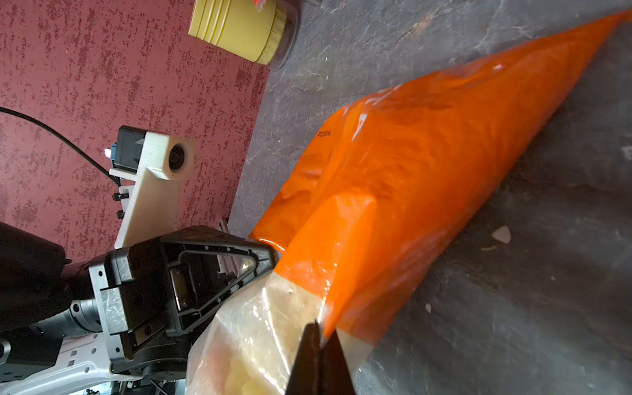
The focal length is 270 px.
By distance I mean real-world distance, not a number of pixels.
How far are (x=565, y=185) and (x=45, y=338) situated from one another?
362 millimetres

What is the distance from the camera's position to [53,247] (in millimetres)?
208

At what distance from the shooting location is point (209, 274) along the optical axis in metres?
0.216

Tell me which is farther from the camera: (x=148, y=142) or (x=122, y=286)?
(x=148, y=142)

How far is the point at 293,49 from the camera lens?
17.84 inches

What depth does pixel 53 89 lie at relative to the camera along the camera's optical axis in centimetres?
46.2

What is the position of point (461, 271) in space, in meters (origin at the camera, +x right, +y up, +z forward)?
(0.087, -0.041, 0.166)

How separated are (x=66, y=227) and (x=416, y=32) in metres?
0.678

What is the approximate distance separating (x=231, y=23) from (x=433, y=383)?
463mm

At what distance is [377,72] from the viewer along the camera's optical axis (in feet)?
0.855

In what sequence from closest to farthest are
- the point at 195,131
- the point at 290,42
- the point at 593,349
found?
the point at 593,349
the point at 290,42
the point at 195,131

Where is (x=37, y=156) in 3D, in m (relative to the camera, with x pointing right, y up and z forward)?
(-0.498, 0.069, 0.482)

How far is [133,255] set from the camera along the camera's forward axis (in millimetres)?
174

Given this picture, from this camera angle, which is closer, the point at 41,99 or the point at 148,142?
the point at 148,142

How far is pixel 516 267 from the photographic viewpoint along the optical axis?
14.2 cm

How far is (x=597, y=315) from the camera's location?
116mm

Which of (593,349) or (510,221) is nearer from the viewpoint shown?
(593,349)

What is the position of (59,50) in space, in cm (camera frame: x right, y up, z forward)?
(-43.5, 23.3, 45.0)

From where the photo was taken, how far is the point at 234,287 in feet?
0.651

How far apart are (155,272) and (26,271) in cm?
8.5

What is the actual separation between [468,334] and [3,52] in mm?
703

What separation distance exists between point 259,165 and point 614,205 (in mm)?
455

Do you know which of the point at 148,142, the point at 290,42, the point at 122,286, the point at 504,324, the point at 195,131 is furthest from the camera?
the point at 195,131
